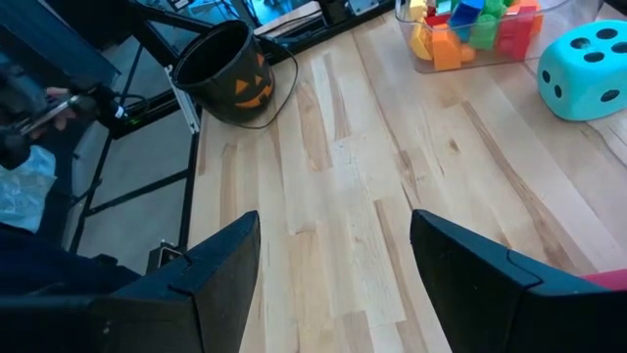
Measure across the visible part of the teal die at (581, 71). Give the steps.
True size ≈ 10.5 cm
Edges: (581, 26), (581, 120)
Apparent size = 120 − 26 = 94 px
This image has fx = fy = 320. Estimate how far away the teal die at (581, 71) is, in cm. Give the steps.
Depth = focal length × true size ÷ apparent size = 320 × 10.5 ÷ 94 = 35.7 cm
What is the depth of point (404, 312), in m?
0.355
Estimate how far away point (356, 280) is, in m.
0.395
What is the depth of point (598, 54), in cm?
33.9
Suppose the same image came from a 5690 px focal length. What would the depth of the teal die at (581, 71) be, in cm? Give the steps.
Depth = focal length × true size ÷ apparent size = 5690 × 10.5 ÷ 94 = 635.6 cm
